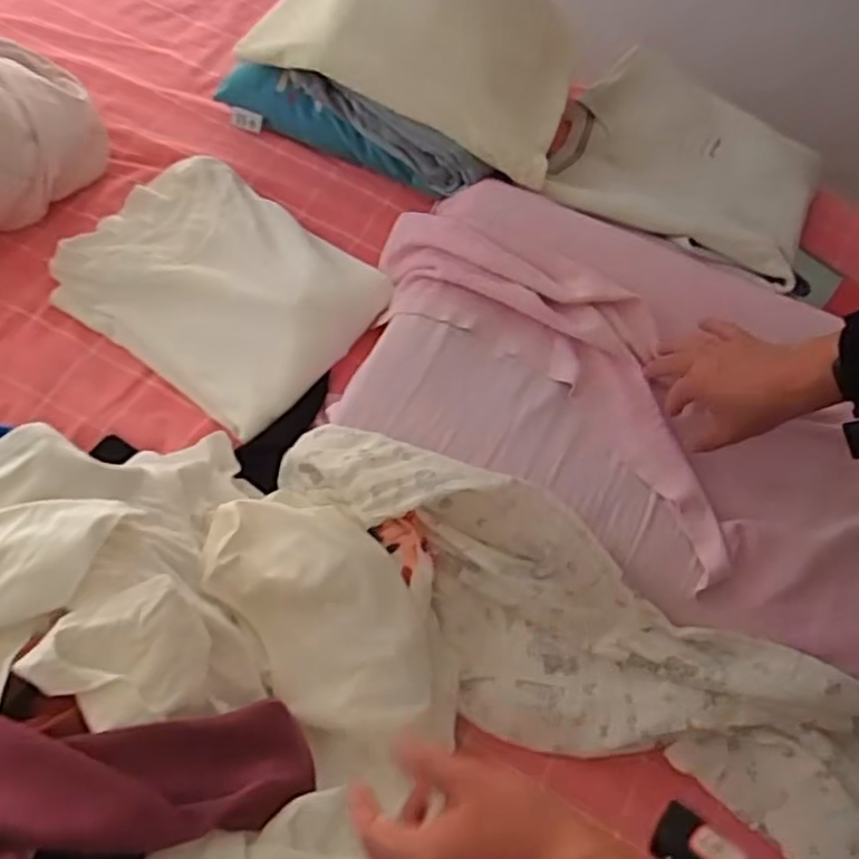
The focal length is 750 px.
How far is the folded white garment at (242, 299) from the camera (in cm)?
84.4
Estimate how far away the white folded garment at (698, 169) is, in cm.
92.2
